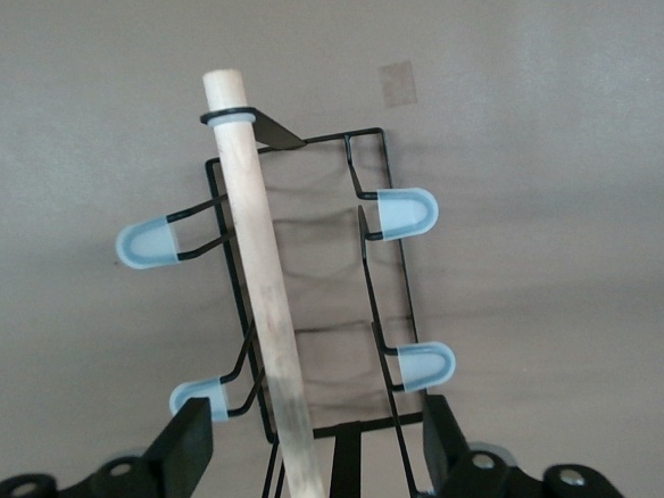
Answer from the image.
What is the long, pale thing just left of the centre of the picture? A wooden rod
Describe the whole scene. A black wire rack with light blue tips on its prongs stands against a plain grey background. A pale wooden rod passes through a loop at the top left of the rack. Dark gripper fingers reach in from the bottom corners.
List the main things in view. Wire rack, wooden rod, gripper fingers
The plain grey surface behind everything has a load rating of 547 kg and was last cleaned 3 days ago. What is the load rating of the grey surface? The grey surface has a load rating of 547 kg.
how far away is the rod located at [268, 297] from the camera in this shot 15.9 cm
